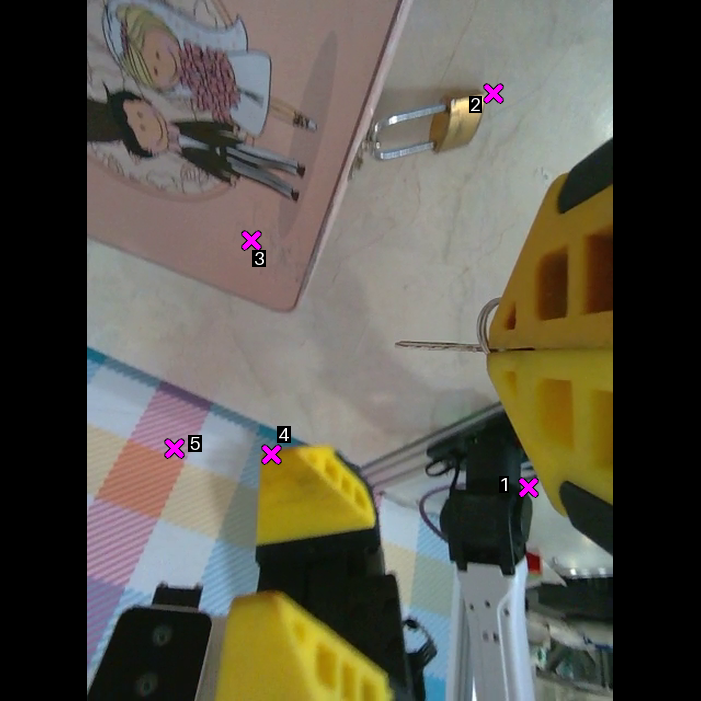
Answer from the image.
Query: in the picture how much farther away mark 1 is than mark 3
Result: 15.0 in
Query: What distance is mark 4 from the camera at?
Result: 6.9 in
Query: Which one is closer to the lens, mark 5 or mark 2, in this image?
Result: mark 2
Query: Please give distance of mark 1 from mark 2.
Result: 21.6 in
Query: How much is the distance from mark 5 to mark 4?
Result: 21.3 in
